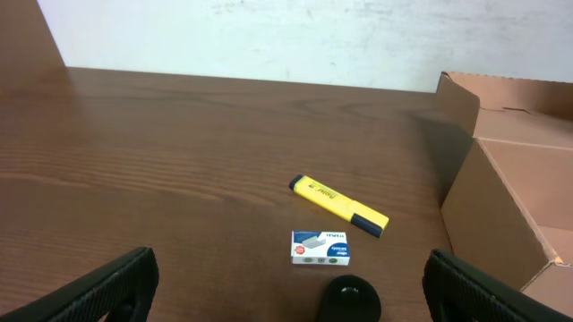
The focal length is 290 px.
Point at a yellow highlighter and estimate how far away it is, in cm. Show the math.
Pixel: (354, 213)
Opposite edges: (292, 181), (384, 228)
Apparent size = sqrt((384 - 292)**2 + (228 - 181)**2) = 103 px
Actual size ~ 11.4 cm
Distance from the camera = focal length * actual size / apparent size = 290 * 11.4 / 103 = 32.1 cm
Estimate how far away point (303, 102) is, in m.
0.536
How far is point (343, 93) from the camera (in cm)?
57.3
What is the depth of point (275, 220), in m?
0.313
